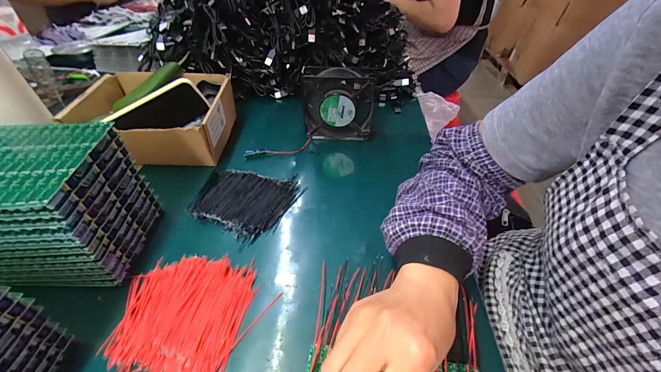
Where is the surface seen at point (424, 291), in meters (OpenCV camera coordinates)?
(0.078, 0.087, 0.237)

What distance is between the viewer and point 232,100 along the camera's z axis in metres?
0.55

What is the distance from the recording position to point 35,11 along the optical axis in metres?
1.18

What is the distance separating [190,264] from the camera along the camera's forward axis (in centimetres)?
33.8

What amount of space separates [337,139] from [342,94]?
88 millimetres

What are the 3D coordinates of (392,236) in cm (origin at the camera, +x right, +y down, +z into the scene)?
(6.8, 5.5, 31.3)

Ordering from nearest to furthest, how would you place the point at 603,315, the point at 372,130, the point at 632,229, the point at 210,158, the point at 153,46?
the point at 632,229 < the point at 603,315 < the point at 210,158 < the point at 372,130 < the point at 153,46

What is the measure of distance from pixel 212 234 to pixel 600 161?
0.41 meters

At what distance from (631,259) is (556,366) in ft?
0.53

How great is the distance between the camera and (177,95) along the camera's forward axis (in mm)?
444

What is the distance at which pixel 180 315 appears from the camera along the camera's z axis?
0.967ft

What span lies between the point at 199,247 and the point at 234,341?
0.13 m

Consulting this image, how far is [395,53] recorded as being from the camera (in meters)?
0.63

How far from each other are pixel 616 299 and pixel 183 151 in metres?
0.51

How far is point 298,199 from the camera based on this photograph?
0.42 metres

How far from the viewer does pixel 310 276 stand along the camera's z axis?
33.6 centimetres

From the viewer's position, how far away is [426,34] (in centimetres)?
99.8

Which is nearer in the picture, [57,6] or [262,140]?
[262,140]

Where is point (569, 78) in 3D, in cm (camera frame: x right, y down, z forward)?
(20.3, -9.1, 24.3)

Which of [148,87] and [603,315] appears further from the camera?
[148,87]

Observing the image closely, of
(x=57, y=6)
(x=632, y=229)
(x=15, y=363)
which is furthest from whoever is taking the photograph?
(x=57, y=6)

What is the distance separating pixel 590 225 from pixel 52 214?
43.0cm

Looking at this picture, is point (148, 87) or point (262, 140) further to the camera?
point (262, 140)
